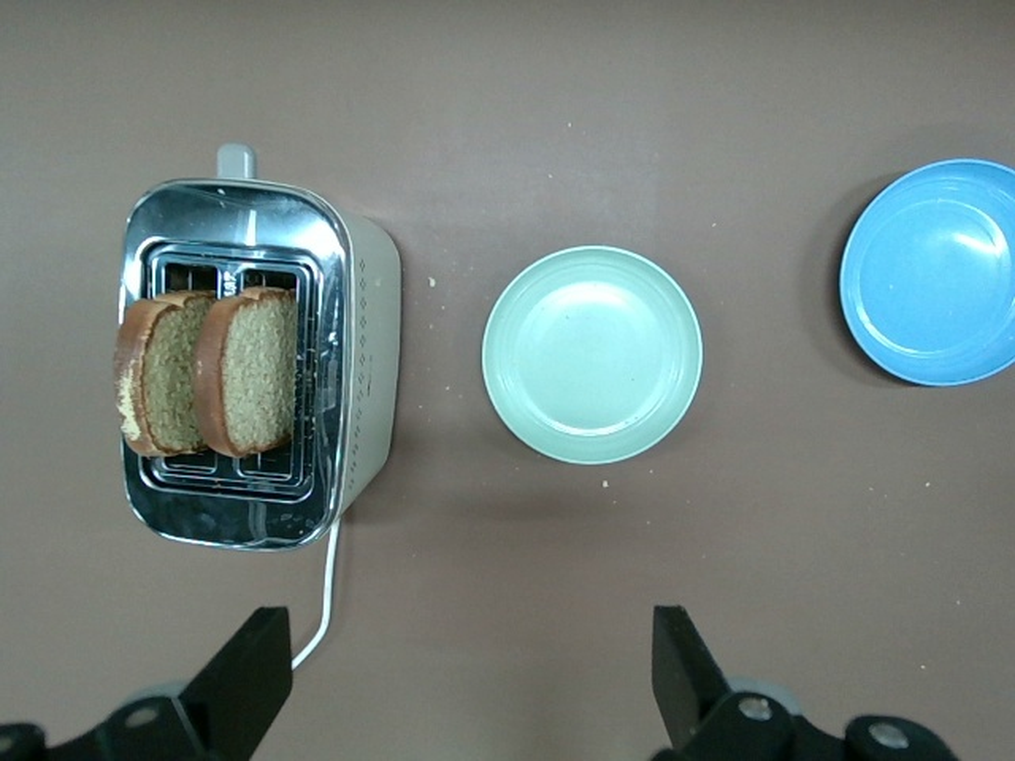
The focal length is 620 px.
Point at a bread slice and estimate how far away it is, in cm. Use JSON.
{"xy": [245, 355], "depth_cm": 37.6}
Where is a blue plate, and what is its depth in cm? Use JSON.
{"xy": [928, 278], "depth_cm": 55.4}
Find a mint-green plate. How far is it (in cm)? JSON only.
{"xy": [593, 333], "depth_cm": 57.1}
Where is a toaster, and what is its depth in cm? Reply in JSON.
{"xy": [227, 233], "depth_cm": 39.0}
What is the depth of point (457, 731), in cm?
63.9
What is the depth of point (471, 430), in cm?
59.2
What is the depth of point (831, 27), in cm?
53.5
